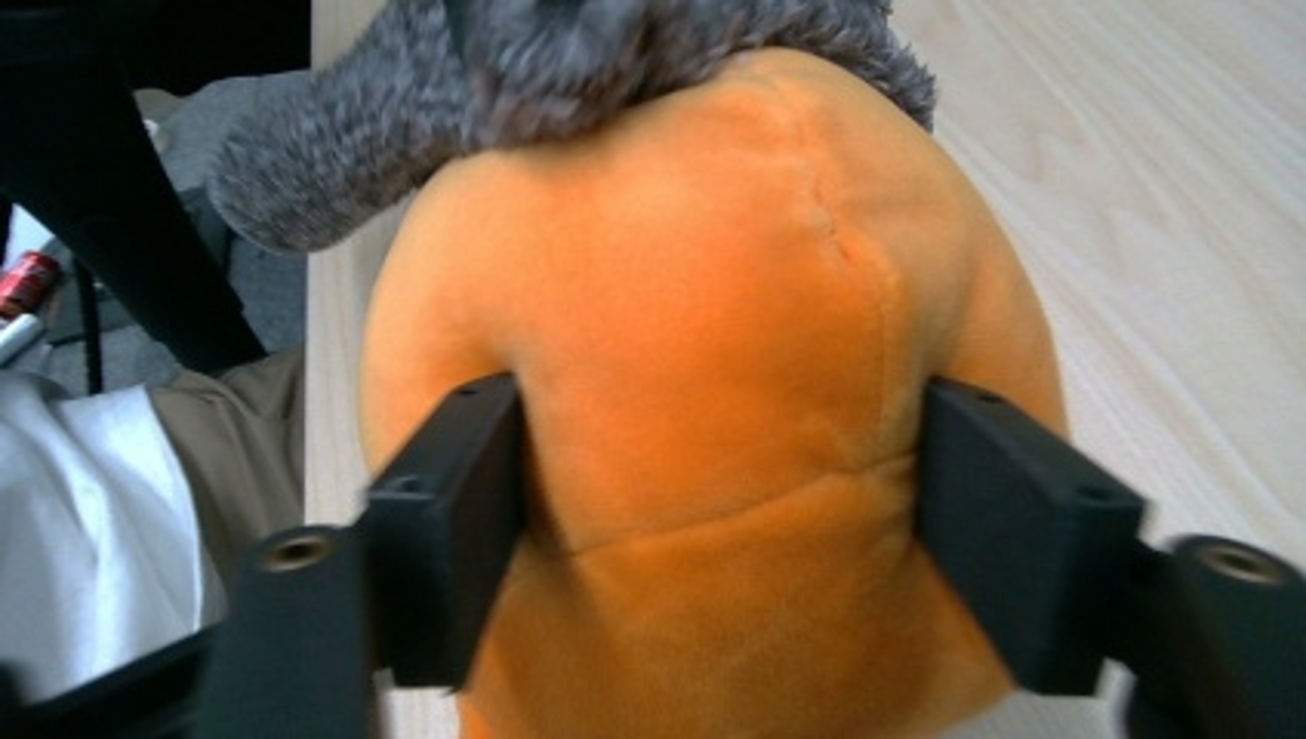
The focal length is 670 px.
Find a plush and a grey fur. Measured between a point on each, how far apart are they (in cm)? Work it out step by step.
Plush: pixel (719, 254), depth: about 9.2 cm
Grey fur: pixel (401, 109), depth: about 11.9 cm
Difference across the image: about 6.2 cm
Depth difference = 11.9 - 9.2 = 2.7 cm
Total distance = sqrt(difference across the image^2 + depth difference^2) = sqrt(6.2^2 + 2.7^2) = 6.8 cm
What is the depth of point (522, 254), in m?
0.10
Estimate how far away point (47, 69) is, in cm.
28.5
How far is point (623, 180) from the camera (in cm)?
9.6
